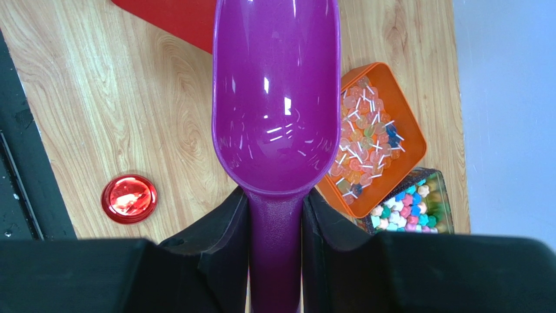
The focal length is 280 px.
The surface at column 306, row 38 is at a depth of 113 mm.
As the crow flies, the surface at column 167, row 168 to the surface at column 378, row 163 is 349 mm.
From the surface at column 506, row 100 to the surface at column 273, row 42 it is 572 mm.
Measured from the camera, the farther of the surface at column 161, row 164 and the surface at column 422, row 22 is the surface at column 422, row 22.
